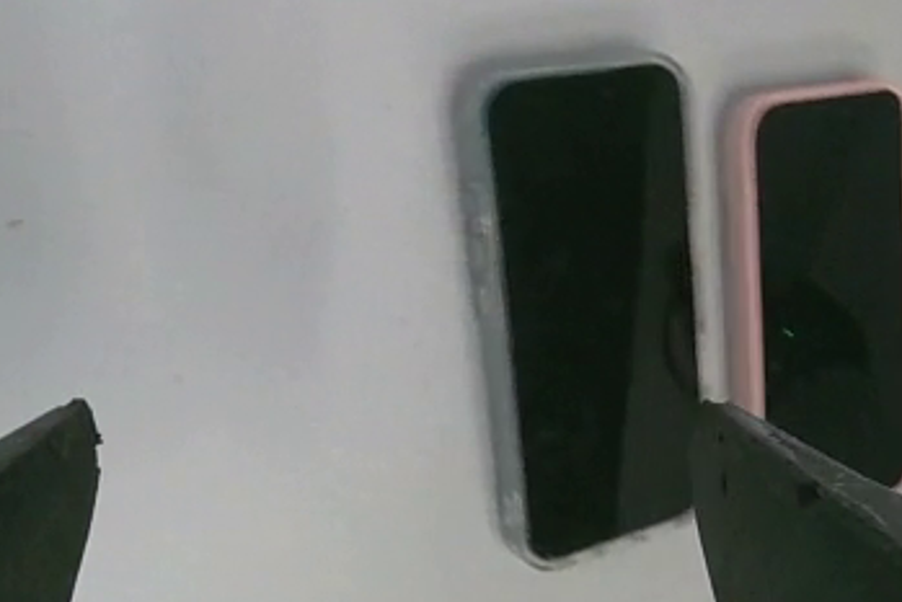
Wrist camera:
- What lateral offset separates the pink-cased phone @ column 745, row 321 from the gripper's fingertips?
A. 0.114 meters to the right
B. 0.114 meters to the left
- A
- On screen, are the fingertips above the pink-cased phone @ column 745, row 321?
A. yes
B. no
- B
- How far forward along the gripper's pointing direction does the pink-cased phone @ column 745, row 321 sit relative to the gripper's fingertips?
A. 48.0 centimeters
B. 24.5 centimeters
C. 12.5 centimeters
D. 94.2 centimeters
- C
